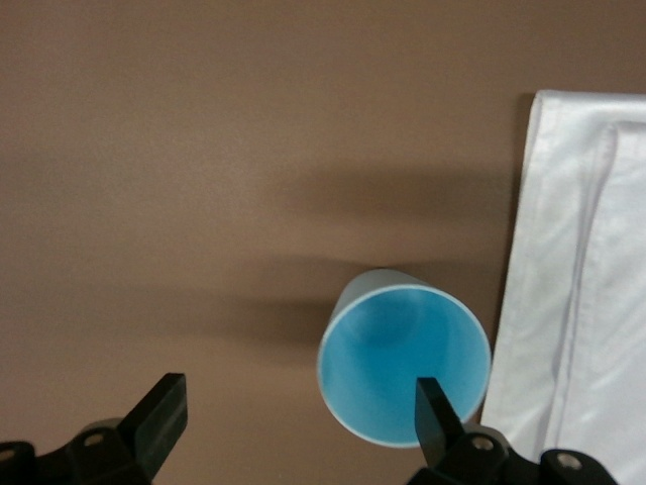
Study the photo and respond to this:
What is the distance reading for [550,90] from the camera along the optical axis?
0.750ft

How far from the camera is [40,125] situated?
24.0cm

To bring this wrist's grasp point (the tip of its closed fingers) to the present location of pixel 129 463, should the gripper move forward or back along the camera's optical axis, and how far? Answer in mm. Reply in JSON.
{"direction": "back", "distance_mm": 76}

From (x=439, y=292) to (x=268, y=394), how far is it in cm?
15.1

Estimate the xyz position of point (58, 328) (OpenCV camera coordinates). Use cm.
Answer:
(-17.9, 5.5, 25.9)

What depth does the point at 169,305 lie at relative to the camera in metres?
0.255

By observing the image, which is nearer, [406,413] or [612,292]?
[406,413]

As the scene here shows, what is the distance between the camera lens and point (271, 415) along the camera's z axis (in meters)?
0.266

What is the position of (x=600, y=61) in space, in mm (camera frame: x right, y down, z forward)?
(160, -109, 227)

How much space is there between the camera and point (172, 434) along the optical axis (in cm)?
13.7

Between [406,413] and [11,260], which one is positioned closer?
[406,413]

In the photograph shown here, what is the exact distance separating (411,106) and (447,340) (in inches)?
5.41

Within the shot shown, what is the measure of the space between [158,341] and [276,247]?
4.01 inches

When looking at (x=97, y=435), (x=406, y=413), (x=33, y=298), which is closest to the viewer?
(x=97, y=435)

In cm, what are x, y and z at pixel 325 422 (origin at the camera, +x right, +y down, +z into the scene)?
(0.0, 12.0, 26.6)

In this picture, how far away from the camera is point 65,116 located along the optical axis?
0.783ft

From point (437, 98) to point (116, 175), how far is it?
203 millimetres

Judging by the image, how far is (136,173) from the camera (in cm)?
24.3

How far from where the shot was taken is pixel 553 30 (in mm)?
226

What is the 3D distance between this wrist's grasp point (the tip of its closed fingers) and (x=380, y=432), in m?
0.049

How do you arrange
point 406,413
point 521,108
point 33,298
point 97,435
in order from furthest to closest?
point 33,298 > point 521,108 > point 406,413 > point 97,435

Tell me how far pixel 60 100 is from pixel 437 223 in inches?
9.62

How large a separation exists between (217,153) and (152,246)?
7.3 centimetres

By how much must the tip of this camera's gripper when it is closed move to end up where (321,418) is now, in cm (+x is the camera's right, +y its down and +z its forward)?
(0.7, 5.5, 10.1)

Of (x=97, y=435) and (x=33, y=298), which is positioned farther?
(x=33, y=298)

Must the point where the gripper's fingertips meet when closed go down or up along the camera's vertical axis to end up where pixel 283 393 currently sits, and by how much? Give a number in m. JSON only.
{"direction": "down", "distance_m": 0.037}

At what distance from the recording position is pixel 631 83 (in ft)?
0.750
